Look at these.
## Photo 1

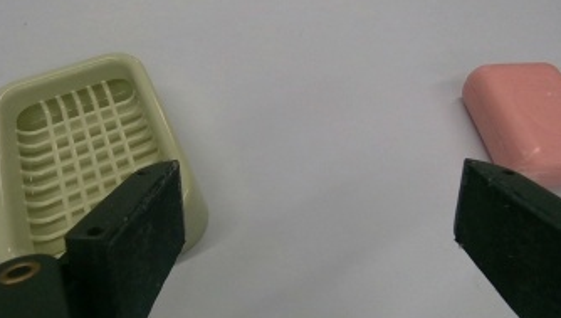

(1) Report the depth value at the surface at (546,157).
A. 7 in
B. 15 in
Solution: A. 7 in
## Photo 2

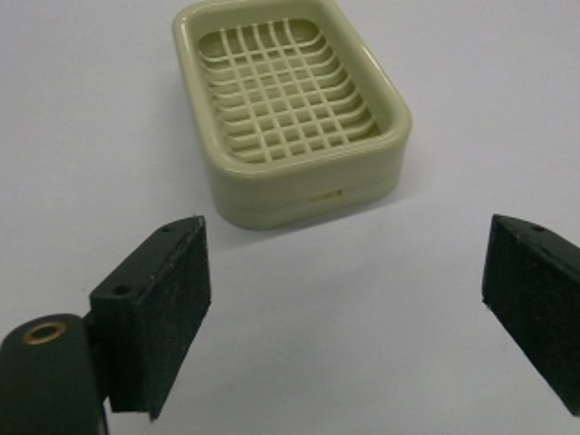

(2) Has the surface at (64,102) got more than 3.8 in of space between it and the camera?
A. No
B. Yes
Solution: B. Yes
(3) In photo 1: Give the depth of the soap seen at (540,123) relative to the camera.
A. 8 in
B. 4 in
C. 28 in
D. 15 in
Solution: A. 8 in
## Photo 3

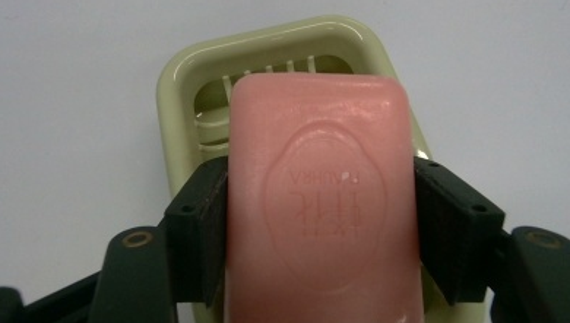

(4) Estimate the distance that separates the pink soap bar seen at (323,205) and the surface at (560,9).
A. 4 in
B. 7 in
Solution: B. 7 in
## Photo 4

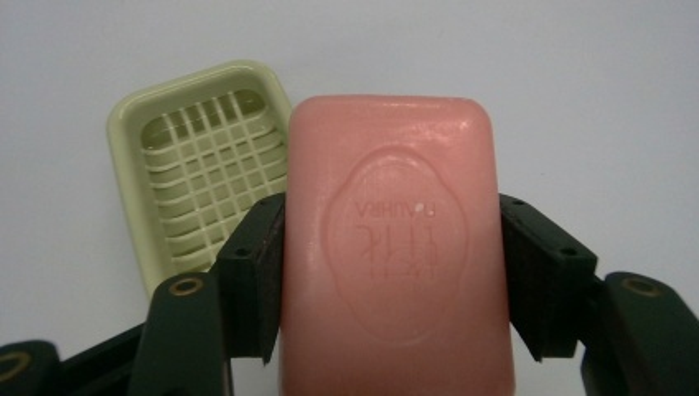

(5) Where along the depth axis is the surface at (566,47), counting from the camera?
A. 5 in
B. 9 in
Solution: B. 9 in
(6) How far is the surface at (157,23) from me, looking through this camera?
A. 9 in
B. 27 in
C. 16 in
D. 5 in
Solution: A. 9 in
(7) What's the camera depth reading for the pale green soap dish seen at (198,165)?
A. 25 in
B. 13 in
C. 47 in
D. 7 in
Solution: D. 7 in
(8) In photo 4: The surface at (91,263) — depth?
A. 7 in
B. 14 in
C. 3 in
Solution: A. 7 in
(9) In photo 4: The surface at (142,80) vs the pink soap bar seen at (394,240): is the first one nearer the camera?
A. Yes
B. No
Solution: B. No
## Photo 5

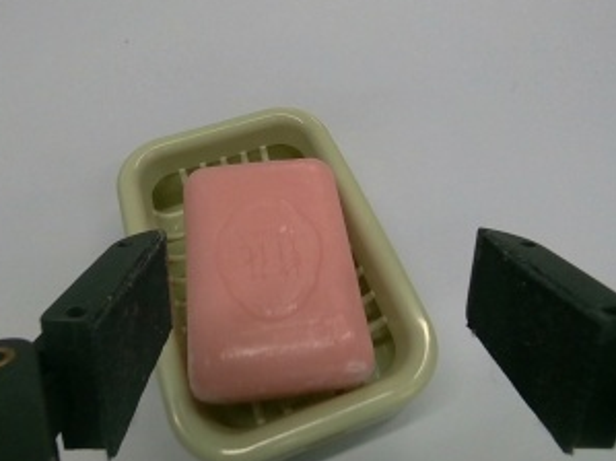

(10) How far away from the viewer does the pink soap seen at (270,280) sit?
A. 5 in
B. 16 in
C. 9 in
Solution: A. 5 in
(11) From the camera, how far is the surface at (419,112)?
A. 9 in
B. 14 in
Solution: A. 9 in
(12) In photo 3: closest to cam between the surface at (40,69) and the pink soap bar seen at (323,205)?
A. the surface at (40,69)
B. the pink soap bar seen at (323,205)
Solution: B. the pink soap bar seen at (323,205)
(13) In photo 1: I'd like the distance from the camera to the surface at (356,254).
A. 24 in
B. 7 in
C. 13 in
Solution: B. 7 in
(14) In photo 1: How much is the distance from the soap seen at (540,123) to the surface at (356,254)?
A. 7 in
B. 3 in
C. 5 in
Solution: C. 5 in
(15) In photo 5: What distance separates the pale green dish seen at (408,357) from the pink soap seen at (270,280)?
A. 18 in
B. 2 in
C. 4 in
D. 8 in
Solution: B. 2 in
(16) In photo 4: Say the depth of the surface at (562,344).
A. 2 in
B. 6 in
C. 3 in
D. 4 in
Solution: C. 3 in
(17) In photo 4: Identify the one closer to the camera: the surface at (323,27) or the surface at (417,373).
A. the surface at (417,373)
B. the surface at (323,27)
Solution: A. the surface at (417,373)
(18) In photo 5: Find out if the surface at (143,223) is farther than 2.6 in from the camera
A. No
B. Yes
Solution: B. Yes
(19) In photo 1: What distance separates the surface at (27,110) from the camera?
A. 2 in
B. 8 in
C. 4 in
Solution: B. 8 in
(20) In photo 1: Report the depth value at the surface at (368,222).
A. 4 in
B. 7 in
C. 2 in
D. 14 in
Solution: B. 7 in
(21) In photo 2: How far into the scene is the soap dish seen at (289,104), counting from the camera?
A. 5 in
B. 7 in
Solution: B. 7 in
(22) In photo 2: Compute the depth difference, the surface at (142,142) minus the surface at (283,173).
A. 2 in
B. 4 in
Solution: A. 2 in
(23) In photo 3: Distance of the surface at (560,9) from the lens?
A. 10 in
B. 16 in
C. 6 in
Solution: C. 6 in
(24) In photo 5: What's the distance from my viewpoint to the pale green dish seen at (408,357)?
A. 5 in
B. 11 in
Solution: A. 5 in
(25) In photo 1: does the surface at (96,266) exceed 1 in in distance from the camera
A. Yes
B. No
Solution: A. Yes
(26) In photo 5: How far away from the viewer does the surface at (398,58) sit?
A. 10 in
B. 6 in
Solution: A. 10 in
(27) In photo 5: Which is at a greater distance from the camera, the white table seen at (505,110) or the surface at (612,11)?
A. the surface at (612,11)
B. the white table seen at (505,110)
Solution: A. the surface at (612,11)
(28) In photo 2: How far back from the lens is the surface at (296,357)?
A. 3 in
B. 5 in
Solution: B. 5 in
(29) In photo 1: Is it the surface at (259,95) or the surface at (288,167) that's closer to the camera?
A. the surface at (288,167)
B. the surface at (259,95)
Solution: A. the surface at (288,167)
